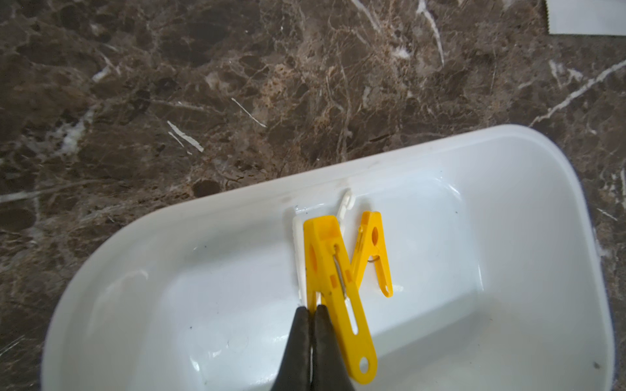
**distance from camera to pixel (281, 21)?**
approximately 15.3 cm

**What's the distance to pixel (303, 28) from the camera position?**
approximately 15.6 cm

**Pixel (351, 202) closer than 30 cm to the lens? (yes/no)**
yes

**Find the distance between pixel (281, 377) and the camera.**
approximately 6.1 cm

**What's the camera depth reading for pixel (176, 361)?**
approximately 12.4 cm

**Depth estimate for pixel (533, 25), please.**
approximately 20.3 cm

